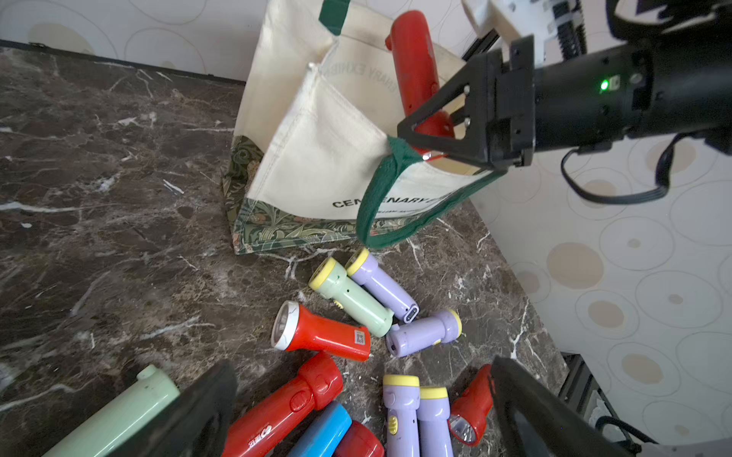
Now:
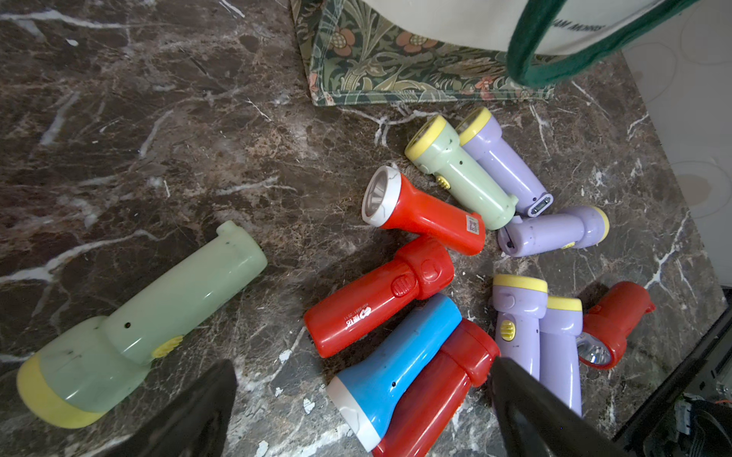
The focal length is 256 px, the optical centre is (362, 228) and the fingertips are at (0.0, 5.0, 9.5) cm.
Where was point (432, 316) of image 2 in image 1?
[326, 425]
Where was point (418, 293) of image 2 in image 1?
[314, 405]
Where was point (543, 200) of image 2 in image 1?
[412, 310]
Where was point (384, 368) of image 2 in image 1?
out of view
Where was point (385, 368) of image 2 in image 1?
out of view
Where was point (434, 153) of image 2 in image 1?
[328, 285]
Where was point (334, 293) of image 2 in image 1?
[241, 417]
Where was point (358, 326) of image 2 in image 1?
[260, 445]
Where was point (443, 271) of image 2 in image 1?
[332, 382]
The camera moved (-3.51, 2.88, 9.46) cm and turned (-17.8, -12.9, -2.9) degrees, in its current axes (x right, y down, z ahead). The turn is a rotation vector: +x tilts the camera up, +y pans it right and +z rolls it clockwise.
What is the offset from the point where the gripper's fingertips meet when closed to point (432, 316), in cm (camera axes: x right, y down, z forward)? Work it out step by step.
In image 1: (326, 425)
Lens distortion: small
Corrected for the turn = (326, 425) rotated by (17.8, 12.9, 2.9) degrees = (379, 319)
Parallax in x = 379 - 432 = -53 px
Pixels from centre = 379 - 362 = 17 px
Depth = (focal length × move right - pixels from centre × move ahead) / parallax = (256 × (-3.51) - 17 × 9.46) / (-53) = (-898.56 - 160.82) / (-53) = -1059.38 / (-53) = 20.0 cm
Right of the camera ≈ 5.5 cm
Down from the camera ≈ 6.4 cm
From the fingertips = (right, down, depth) - fingertips = (5.5, 6.4, 20.0) - (0.0, 5.0, 9.5) = (5.5, 1.4, 10.5) cm
Would the fingertips close on that exact spot? no
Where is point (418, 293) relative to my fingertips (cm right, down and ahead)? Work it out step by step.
In image 1: (314, 405)
Lens distortion: small
Corrected for the turn = (314, 405) rotated by (17.8, 12.9, 2.9) degrees = (369, 303)
Parallax in x = 369 - 418 = -49 px
Pixels from centre = 369 - 362 = 7 px
Depth = (focal length × move right - pixels from centre × move ahead) / parallax = (256 × (-3.51) - 7 × 9.46) / (-49) = (-898.56 - 66.22) / (-49) = -964.78 / (-49) = 19.7 cm
Right of the camera ≈ 4.3 cm
Down from the camera ≈ 4.7 cm
From the fingertips = (right, down, depth) - fingertips = (4.3, 4.7, 19.7) - (0.0, 5.0, 9.5) = (4.3, -0.3, 10.2) cm
Would the fingertips close on that exact spot? no
